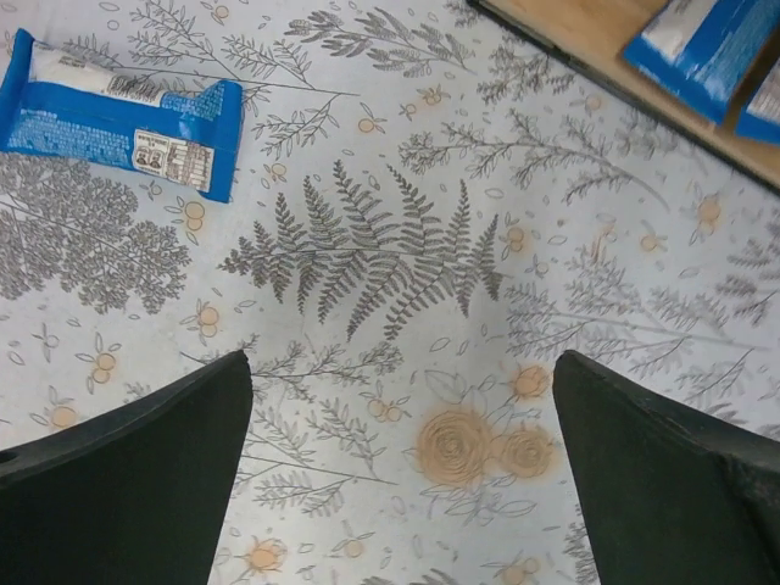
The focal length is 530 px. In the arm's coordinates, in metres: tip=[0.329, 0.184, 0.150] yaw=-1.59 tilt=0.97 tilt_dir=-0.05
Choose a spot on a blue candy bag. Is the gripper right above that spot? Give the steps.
Blue candy bag: pixel (71, 110)
Where the gripper would land: (395, 355)
Error right in the image ≈ -0.169 m
Error up in the image ≈ 0.128 m
Image right, in the arm's axes = (cos(yaw), sin(yaw)) = (cos(-1.59), sin(-1.59)) = (-0.019, -1.000)
Image up, in the arm's axes = (-sin(yaw), cos(yaw)) = (1.000, -0.019)
Move = error right * image right + error up * image up = -0.169 * (-0.019, -1.000) + 0.128 * (1.000, -0.019) = (0.131, 0.167) m
Target = tip + move = (0.329, 0.184) + (0.131, 0.167) = (0.460, 0.351) m
Distance to move = sqrt(0.131^2 + 0.167^2) = 0.212 m
Lined up (within 0.02 m)? 0.212 >= 0.02, so no
